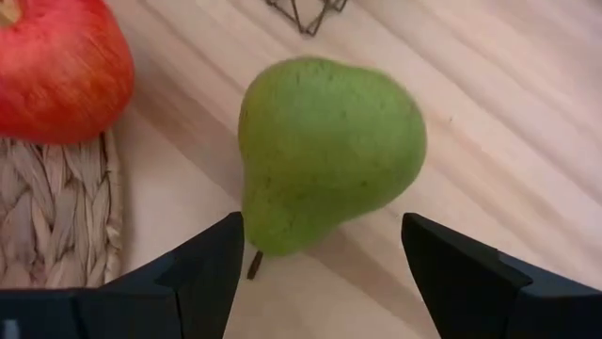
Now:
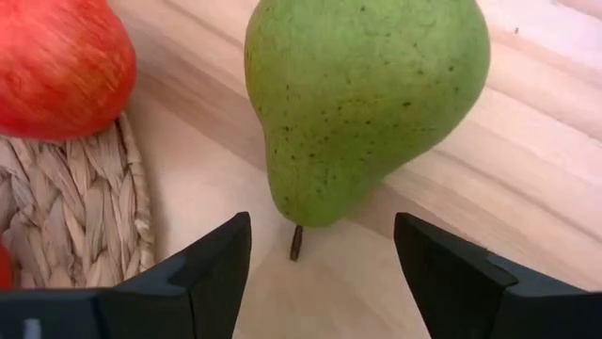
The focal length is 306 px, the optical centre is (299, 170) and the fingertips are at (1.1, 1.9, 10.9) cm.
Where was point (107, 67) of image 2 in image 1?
[113, 90]
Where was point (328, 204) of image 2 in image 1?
[290, 240]
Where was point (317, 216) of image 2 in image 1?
[278, 247]
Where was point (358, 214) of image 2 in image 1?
[313, 249]
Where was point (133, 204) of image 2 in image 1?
[106, 211]
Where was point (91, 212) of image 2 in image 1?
[62, 212]
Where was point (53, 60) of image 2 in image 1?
[68, 82]
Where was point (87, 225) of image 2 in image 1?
[56, 224]
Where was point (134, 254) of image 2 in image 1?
[100, 258]
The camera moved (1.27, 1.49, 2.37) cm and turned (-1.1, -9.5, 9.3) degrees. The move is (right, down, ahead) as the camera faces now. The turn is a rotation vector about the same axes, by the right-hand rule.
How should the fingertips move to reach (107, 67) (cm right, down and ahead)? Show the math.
Match in image 1: (113, 90)
Lens distortion: small
Without the rotation = (113, 90) rotated by (1.1, 9.5, -9.3) degrees = (166, 115)
Parallax in x = 166 - 107 = 59 px
Pixels from centre = 166 - 299 = -133 px
Depth = (focal length * move right - pixels from centre * move ahead) / parallax = (306 * 1.27 - (-133) * 2.37) / 59 = (388.62 - (-315.21)) / 59 = 703.83 / 59 = 11.9 cm
Right of the camera = (x - centre x) * depth / focal length = (107 - 299) * 11.9 / 306 = -7.5 cm
Down from the camera = (y - centre y) * depth / focal length = (67 - 170) * 11.9 / 306 = -4.0 cm
Offset = (right, down, depth) - fingertips = (-7.5, -4.0, 11.9) - (1.1, 1.9, 10.9) = (-8.6, -5.9, 1.0) cm
Between the fingers? no
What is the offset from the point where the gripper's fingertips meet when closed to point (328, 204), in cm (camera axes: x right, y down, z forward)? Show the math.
Match in image 1: (290, 240)
Lens distortion: small
Without the rotation = (290, 240) rotated by (1.1, 9.5, -9.3) degrees = (352, 231)
Parallax in y = 231 - 204 = 27 px
Pixels from centre = 231 - 170 = 61 px
Depth = (focal length * move down - pixels from centre * move ahead) / parallax = (306 * 1.49 - 61 * 2.37) / 27 = (455.94 - 144.57) / 27 = 311.37 / 27 = 11.5 cm
Right of the camera = (x - centre x) * depth / focal length = (328 - 299) * 11.5 / 306 = 1.1 cm
Down from the camera = (y - centre y) * depth / focal length = (204 - 170) * 11.5 / 306 = 1.3 cm
Offset = (right, down, depth) - fingertips = (1.1, 1.3, 11.5) - (1.1, 1.9, 10.9) = (0.0, -0.6, 0.6) cm
Between the fingers? maybe
